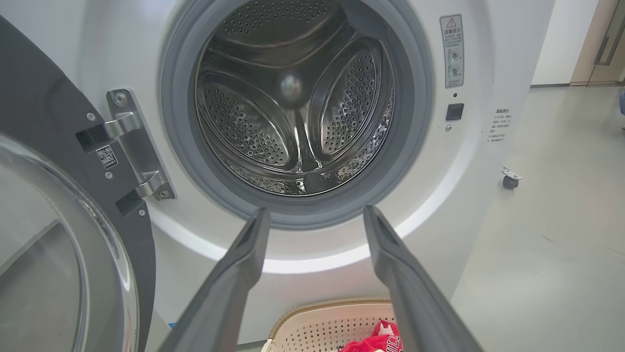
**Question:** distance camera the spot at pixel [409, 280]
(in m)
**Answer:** 0.068 m

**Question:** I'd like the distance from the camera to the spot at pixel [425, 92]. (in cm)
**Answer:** 29.9 cm

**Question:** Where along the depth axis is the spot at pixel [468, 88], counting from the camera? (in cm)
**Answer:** 30.2 cm

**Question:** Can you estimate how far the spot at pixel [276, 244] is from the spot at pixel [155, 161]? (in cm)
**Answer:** 21.1 cm

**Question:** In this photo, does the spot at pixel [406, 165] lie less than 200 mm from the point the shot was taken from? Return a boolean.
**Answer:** false

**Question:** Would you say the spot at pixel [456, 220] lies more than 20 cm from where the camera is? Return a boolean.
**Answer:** true

